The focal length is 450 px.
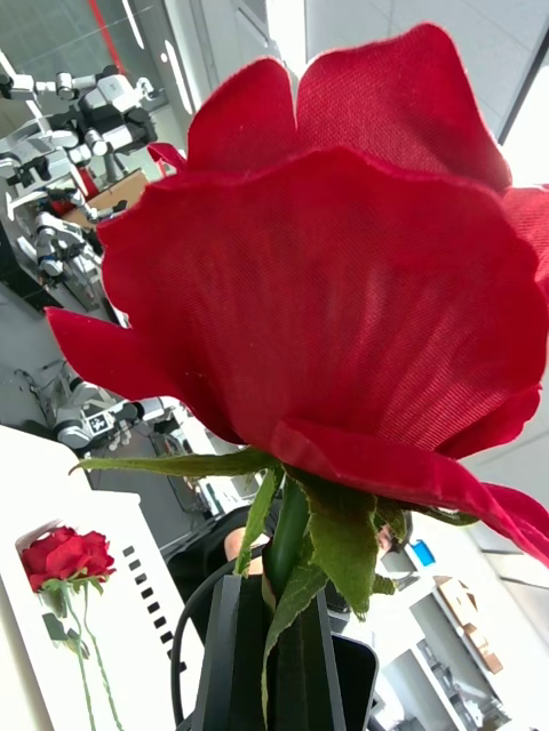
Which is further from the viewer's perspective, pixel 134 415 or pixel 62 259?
pixel 62 259

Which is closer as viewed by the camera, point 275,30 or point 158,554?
point 158,554

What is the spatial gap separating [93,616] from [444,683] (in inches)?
205.92

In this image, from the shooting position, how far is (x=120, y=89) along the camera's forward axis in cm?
238.5

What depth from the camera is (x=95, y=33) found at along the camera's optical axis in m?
5.364

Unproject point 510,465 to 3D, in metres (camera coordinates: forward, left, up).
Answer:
(3.643, -1.950, -0.818)

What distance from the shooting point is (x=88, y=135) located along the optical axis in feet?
7.703

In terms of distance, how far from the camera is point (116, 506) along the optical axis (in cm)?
72.5

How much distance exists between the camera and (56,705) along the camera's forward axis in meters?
0.486

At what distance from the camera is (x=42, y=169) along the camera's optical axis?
2351mm

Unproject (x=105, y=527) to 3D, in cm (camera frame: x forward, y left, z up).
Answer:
(75.5, 28.1, -27.4)

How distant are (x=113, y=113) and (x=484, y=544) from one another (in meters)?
5.235

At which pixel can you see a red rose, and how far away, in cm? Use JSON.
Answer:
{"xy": [69, 554], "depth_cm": 61.5}

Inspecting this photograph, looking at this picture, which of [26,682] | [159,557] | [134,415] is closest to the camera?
[26,682]

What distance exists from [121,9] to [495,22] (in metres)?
5.115

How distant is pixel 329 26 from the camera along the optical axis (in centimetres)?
325.3

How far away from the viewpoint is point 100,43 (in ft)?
17.897

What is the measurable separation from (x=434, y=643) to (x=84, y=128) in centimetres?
551.9
